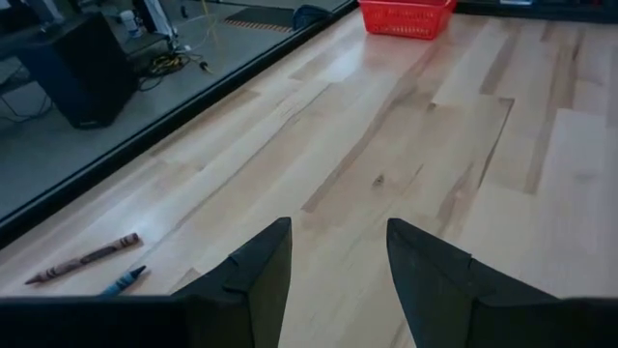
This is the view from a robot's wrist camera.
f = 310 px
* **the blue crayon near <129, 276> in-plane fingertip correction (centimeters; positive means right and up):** -15.9, -10.7
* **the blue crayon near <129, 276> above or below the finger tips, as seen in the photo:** below
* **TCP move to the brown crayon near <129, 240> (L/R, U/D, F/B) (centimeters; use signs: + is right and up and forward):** -17.5, -9.4, +14.7
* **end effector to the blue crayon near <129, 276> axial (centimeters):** 11.3
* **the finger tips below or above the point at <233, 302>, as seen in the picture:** above
